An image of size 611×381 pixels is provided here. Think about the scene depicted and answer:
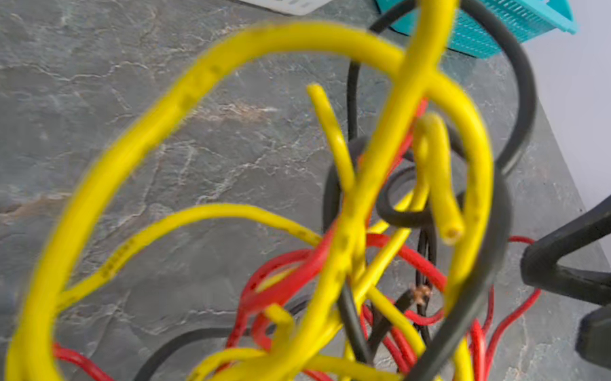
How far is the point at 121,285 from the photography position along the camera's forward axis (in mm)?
201

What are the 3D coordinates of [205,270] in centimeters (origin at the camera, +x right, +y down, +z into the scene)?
(-4.4, 3.6, 22.4)

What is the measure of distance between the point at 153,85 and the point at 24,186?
0.256 feet

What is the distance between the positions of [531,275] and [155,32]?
0.219m

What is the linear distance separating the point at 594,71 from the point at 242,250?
634mm

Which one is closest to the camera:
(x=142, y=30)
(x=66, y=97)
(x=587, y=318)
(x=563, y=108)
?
(x=587, y=318)

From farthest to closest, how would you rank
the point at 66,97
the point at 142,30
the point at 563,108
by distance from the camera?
the point at 563,108 > the point at 142,30 > the point at 66,97

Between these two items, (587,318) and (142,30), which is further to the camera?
(142,30)

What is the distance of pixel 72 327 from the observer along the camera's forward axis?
0.605 feet

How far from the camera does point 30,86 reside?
0.720 ft

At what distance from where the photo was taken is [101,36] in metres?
0.250

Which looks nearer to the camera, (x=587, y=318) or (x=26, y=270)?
(x=587, y=318)

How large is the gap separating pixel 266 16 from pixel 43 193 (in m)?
0.183

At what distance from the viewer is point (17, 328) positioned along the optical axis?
176 mm

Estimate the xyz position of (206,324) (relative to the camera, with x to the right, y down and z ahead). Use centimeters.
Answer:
(-4.2, 5.7, 21.1)

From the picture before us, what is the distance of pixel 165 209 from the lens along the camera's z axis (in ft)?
0.743

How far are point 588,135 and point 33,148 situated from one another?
2.234 ft

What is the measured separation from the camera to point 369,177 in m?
0.075

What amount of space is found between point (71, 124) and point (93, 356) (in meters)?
0.092

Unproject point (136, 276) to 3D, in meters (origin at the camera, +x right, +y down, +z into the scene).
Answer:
(-0.067, 0.035, 0.206)

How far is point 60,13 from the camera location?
244 mm

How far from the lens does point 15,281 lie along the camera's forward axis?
183 millimetres
